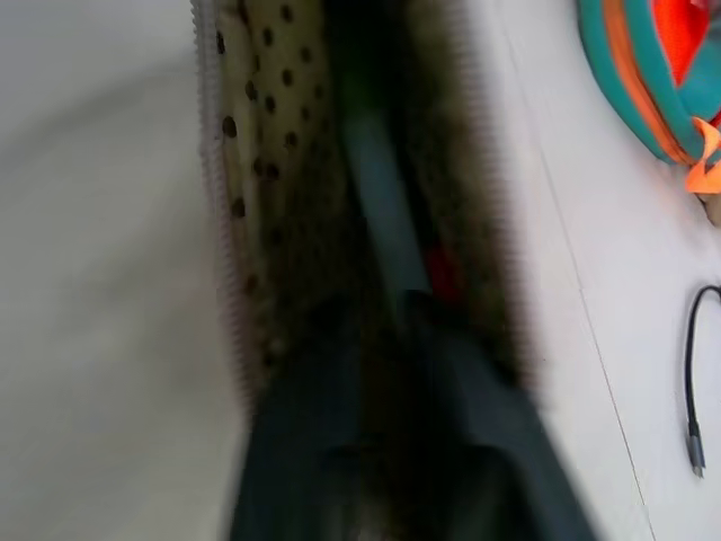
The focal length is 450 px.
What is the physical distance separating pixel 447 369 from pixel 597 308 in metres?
0.270

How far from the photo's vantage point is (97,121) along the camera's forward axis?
0.490 ft

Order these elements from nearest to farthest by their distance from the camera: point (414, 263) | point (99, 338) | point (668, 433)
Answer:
point (414, 263), point (99, 338), point (668, 433)

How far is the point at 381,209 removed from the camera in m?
0.103

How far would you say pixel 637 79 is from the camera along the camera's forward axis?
0.352 meters

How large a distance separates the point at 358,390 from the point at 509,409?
0.85 inches

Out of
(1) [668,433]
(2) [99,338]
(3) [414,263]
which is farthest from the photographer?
(1) [668,433]

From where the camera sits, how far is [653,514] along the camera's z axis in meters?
0.264

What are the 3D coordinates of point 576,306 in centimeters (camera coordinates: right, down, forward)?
(14.1, 2.4, 28.0)

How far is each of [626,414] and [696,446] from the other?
8.8cm

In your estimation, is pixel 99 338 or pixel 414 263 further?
pixel 99 338

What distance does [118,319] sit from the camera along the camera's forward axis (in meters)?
0.140

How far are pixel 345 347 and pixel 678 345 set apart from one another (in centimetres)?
36.9

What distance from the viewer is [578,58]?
35.0 cm

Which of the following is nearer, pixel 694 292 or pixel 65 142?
pixel 65 142

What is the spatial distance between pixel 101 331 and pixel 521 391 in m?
0.125

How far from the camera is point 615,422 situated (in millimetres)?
270

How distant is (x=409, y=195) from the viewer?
4.05 inches

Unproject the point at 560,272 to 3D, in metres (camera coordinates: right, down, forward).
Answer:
(0.131, 0.002, 0.280)

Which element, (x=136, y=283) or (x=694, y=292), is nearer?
(x=136, y=283)

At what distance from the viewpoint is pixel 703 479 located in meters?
0.307

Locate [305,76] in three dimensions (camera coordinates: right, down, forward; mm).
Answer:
(-11, -43, 100)

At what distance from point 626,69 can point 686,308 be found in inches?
7.88
